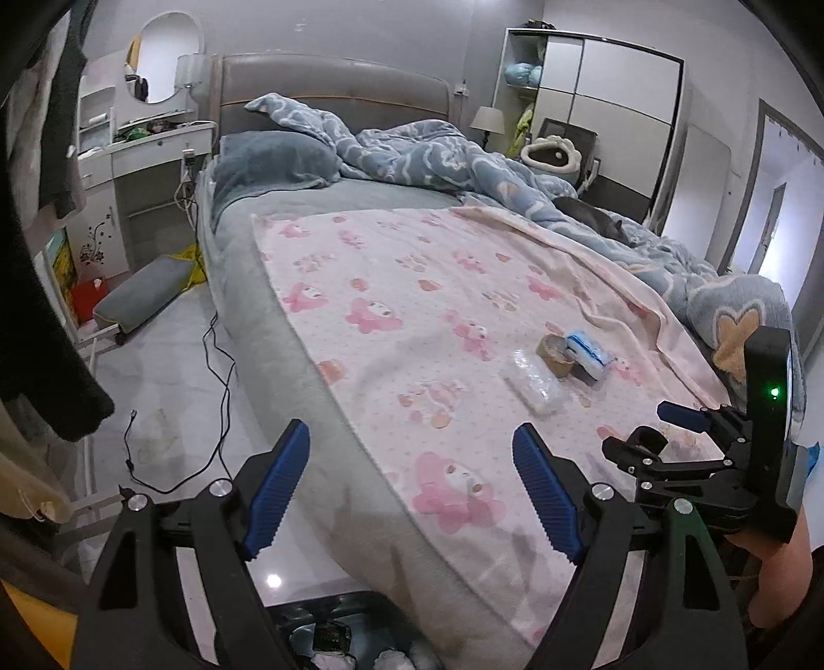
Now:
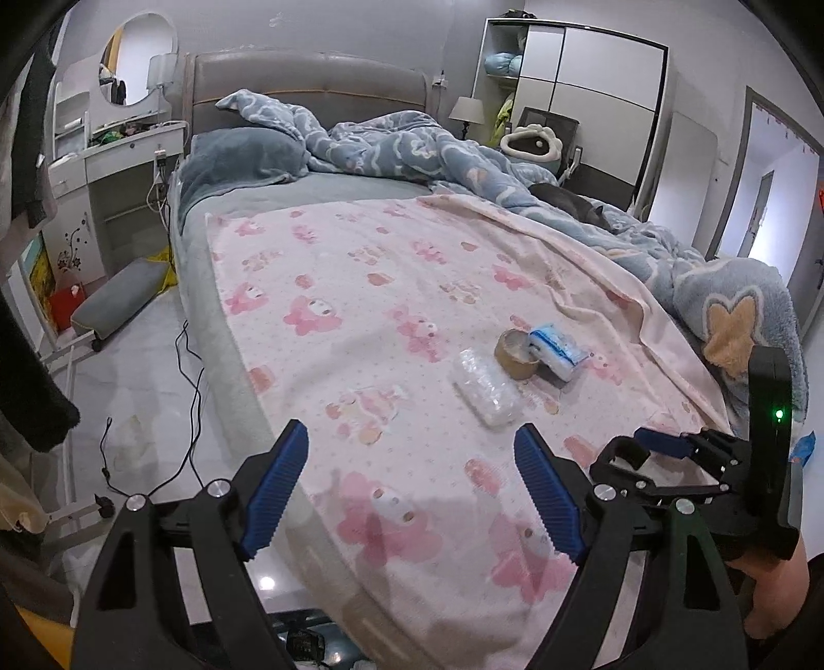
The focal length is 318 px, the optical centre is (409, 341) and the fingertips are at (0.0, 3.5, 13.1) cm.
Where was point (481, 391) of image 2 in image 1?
[531, 384]
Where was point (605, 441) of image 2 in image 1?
[629, 431]
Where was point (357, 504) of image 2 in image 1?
[430, 480]
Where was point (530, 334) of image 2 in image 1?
[567, 338]
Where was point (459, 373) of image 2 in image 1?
[511, 369]
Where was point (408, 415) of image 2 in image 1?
[470, 405]
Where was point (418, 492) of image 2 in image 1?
[484, 468]
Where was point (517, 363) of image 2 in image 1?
[557, 362]
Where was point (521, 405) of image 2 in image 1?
[563, 398]
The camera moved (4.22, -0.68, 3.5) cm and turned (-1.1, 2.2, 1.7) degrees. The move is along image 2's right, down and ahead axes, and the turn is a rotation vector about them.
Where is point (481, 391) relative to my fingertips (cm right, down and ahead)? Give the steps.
Same point in image 1: (531, 384)
Lens distortion: too large to triangulate
Depth by eye ~ 22.0 cm
Right of the camera = (x - centre x) * depth / focal length = (481 - 409) * 22.0 / 318 = 5.0 cm
Down from the camera = (y - centre y) * depth / focal length = (391 - 341) * 22.0 / 318 = 3.5 cm
From the fingertips = (right, down, depth) - fingertips = (5.0, 3.5, 22.0) - (0.0, 3.5, 13.1) = (5.0, 0.0, 8.9) cm
Between the fingers? no
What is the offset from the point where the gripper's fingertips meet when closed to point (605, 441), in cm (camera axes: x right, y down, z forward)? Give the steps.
Same point in image 1: (629, 431)
Lens distortion: too large to triangulate
Depth by eye ~ 21.7 cm
Right of the camera ~ 16.2 cm
Down from the camera ~ 8.3 cm
From the fingertips = (right, down, depth) - fingertips = (16.2, 8.3, 21.7) - (0.0, 3.5, 13.1) = (16.2, 4.8, 8.6) cm
Between the fingers? no
